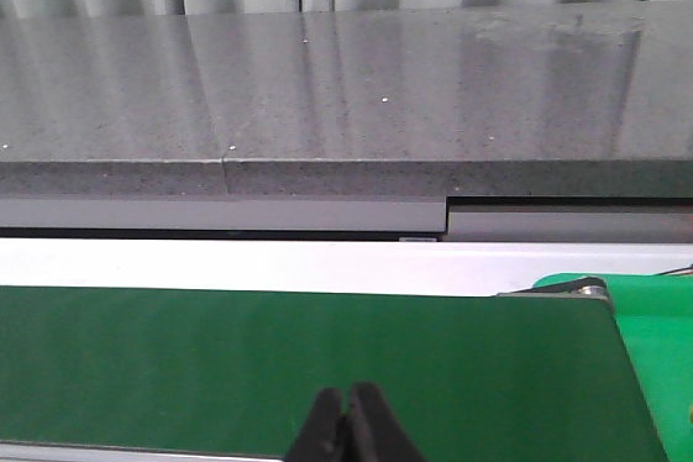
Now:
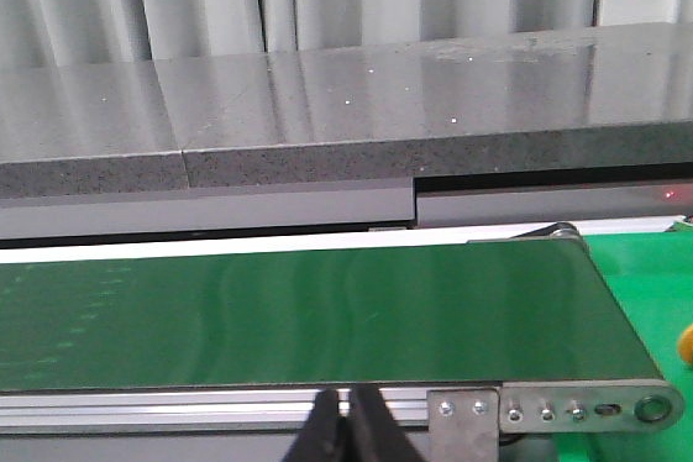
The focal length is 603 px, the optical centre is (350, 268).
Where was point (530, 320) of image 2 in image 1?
[553, 399]
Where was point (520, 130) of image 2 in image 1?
[558, 157]
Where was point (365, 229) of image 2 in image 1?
[396, 238]
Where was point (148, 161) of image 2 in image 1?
[190, 167]
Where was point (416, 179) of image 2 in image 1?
[450, 198]
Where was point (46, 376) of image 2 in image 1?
[111, 426]
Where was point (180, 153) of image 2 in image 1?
[221, 162]
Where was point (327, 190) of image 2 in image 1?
[362, 202]
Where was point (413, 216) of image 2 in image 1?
[444, 229]
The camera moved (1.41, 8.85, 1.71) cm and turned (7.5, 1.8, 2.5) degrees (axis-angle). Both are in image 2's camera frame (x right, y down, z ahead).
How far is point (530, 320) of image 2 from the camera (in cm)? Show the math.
In image 1: (553, 399)
Lens distortion: small
Corrected for the turn = (553, 399) rotated by (-7.5, -1.8, -2.5) degrees = (547, 474)
Shift in y = 474 - 320 = 154 px
Pixels from centre = 474 - 268 = 206 px
Depth = (focal length * move down - pixels from centre * move ahead) / shift = (603 * 8.85 - 206 * 1.71) / 154 = (5336.55 - 352.26) / 154 = 4984.29 / 154 = 32.4 cm
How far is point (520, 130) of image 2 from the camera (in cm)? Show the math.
In image 1: (558, 157)
Lens distortion: small
Corrected for the turn = (558, 157) rotated by (-7.5, -1.8, -2.5) degrees = (531, 230)
Shift in y = 230 - 130 = 100 px
Pixels from centre = 230 - 268 = -38 px
Depth = (focal length * move down - pixels from centre * move ahead) / shift = (603 * 8.85 - (-38) * 1.71) / 100 = (5336.55 - (-64.98)) / 100 = 5401.53 / 100 = 54.0 cm
